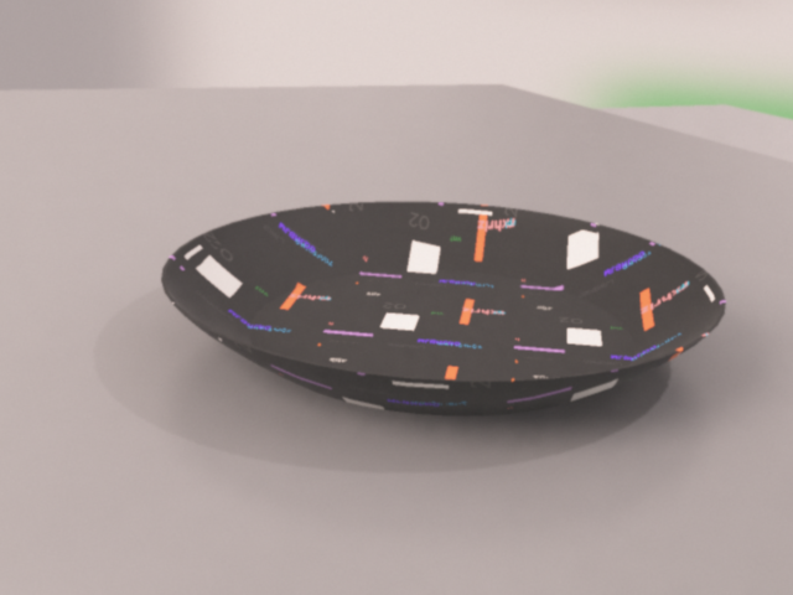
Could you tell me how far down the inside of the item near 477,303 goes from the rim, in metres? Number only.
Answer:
0.03
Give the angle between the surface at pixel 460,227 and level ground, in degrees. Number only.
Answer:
41
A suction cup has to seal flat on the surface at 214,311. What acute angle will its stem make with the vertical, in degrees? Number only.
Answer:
38
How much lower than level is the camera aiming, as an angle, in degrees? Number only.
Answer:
20
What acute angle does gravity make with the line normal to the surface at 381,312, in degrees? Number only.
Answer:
0
